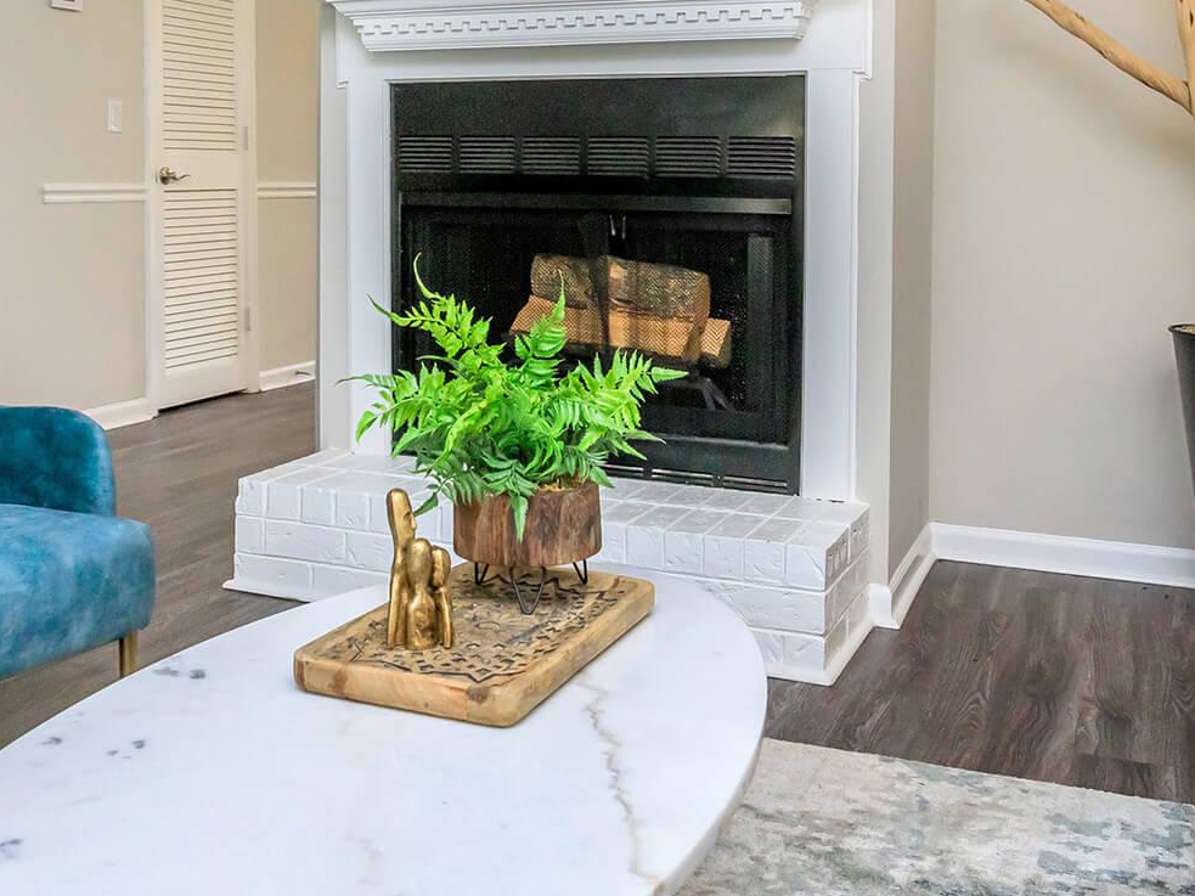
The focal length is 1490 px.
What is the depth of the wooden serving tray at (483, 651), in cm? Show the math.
Opposite edges: (293, 656), (619, 640)
Actual span ≈ 33.1 cm
Span in pixels = √((619 − 293)² + (656 − 640)²) = 326 px
Distance = focal length × actual span ÷ span in pixels = 1490 × 33.1 ÷ 326 = 151.3 cm
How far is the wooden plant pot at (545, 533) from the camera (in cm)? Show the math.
Opposite edges: (453, 544), (602, 519)
Actual span ≈ 17.2 cm
Span in pixels = √((602 − 453)² + (544 − 519)²) = 151 px
Distance = focal length × actual span ÷ span in pixels = 1490 × 17.2 ÷ 151 = 169.7 cm
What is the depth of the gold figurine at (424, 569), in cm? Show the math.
Opposite edges: (401, 488), (401, 649)
Actual span ≈ 16.7 cm
Span in pixels = 649 − 488 = 161 px
Distance = focal length × actual span ÷ span in pixels = 1490 × 16.7 ÷ 161 = 154.6 cm
